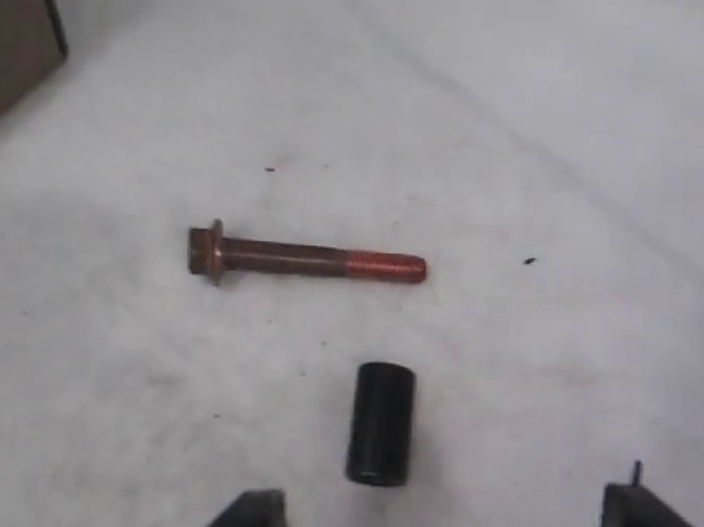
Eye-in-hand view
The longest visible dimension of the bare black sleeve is 36mm.
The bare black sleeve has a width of 18mm.
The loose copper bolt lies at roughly 234mm from the camera.
